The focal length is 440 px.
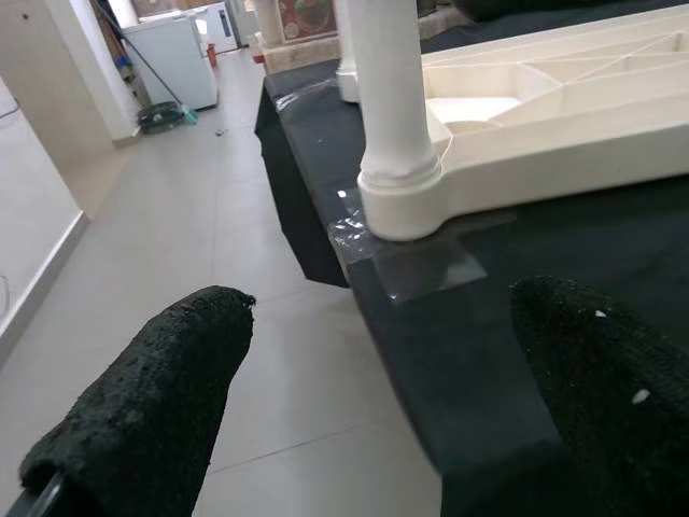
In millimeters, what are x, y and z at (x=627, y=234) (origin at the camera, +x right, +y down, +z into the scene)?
(149, -14, 235)

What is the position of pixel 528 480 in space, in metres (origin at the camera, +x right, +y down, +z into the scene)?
(0.059, 0.072, 0.145)

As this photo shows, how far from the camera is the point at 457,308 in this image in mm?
212

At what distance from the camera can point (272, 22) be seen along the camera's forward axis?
1.08 meters

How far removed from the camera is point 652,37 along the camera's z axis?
39.0 centimetres

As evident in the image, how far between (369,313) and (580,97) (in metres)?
0.20

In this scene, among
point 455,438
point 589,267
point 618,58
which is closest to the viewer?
point 455,438

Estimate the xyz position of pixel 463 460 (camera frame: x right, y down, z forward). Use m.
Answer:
(0.040, 0.068, 0.151)

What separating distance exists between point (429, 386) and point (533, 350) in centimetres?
9.3

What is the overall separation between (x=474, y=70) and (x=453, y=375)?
31.4 cm

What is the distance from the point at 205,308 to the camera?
0.276 feet

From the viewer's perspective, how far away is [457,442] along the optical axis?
15.6 cm

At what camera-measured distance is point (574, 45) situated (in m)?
0.41

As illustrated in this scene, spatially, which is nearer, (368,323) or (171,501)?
(171,501)

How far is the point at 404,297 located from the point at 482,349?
0.05 meters

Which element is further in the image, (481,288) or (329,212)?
(329,212)

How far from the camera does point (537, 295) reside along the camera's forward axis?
0.09m

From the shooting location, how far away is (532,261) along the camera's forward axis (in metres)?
0.23

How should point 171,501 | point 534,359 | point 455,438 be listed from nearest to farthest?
point 171,501 → point 534,359 → point 455,438

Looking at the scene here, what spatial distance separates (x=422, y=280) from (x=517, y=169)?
89 millimetres

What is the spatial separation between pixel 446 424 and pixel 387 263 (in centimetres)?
10.9

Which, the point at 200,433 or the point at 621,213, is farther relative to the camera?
the point at 621,213

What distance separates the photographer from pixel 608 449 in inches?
2.63
